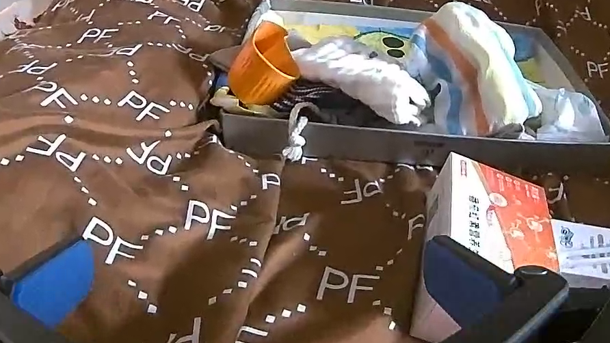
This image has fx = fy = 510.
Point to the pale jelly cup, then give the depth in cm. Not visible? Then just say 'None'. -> None
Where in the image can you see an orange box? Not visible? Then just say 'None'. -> <485, 227>
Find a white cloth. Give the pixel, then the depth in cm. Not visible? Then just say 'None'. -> <362, 77>, 38.4 centimeters
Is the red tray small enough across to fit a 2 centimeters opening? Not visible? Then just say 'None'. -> None
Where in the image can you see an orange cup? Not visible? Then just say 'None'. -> <263, 74>
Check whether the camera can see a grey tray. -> yes
